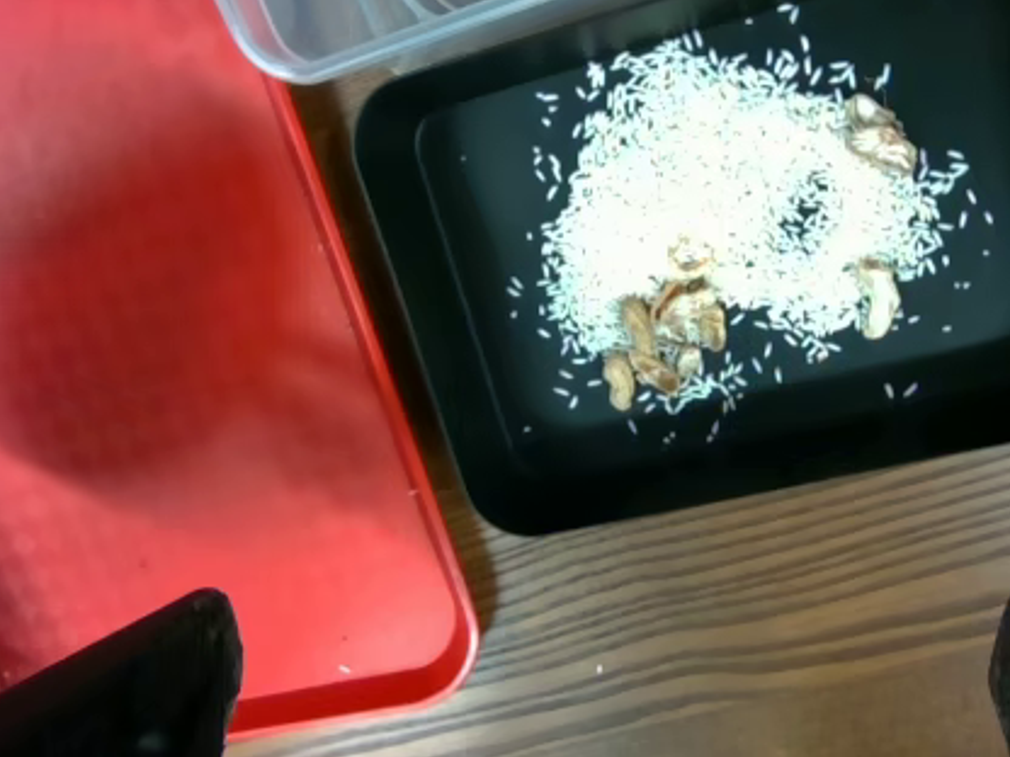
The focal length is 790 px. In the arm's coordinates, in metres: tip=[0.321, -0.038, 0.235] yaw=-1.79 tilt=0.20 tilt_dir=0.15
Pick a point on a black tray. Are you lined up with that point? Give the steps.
Black tray: at (1006, 44)
Spot straight below the gripper: (659, 290)
Gap right in the picture ≈ 0.127 m
Gap up in the picture ≈ 0.095 m
Picture right, in the arm's axes = (cos(yaw), sin(yaw)) = (cos(-1.79), sin(-1.79)) = (-0.217, -0.976)
Picture up, in the arm's axes = (-sin(yaw), cos(yaw)) = (0.976, -0.217)
Move = gap right · picture right + gap up · picture up = 0.127 · (-0.217, -0.976) + 0.095 · (0.976, -0.217) = (0.065, -0.145) m
Goal = tip + move = (0.321, -0.038) + (0.065, -0.145) = (0.386, -0.183) m
Length of the move = √(0.065² + (-0.145)²) = 0.159 m
Lined up (within 0.02 m)? 0.159 ≥ 0.02, so no
